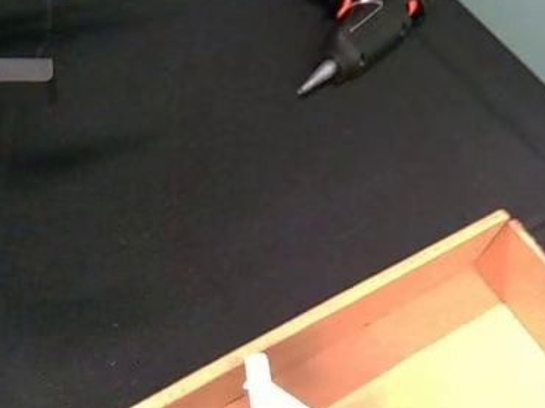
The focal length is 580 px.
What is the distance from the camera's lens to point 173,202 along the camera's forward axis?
0.926 feet

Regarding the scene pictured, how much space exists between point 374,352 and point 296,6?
0.762ft

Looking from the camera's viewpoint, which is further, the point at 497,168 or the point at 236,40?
the point at 236,40

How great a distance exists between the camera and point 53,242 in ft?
0.858

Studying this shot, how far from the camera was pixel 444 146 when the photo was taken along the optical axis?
328 mm

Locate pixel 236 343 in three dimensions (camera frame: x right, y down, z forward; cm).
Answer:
(-1.5, 6.0, 24.6)

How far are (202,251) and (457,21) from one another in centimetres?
24.7

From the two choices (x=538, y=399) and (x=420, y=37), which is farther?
(x=420, y=37)

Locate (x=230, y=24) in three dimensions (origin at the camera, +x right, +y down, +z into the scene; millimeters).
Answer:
(-25, -109, 361)

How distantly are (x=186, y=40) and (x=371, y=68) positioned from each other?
112mm

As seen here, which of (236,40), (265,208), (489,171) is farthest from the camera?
(236,40)

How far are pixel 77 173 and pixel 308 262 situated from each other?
0.394ft

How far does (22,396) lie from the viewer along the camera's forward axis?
222 millimetres

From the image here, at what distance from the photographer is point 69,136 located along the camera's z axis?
29.6 cm

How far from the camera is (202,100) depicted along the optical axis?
32.3cm

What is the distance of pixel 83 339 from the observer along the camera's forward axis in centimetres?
23.8

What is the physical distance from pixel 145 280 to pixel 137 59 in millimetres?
139

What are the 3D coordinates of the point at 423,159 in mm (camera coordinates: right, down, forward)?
(83, -24, 320)

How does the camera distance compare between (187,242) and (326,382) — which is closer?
(326,382)

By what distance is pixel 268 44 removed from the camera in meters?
0.355

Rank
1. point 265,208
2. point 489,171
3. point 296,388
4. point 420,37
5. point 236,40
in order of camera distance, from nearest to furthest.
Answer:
1. point 296,388
2. point 265,208
3. point 489,171
4. point 236,40
5. point 420,37

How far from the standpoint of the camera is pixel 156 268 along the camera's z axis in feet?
0.857

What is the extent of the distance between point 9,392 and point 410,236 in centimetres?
19.3
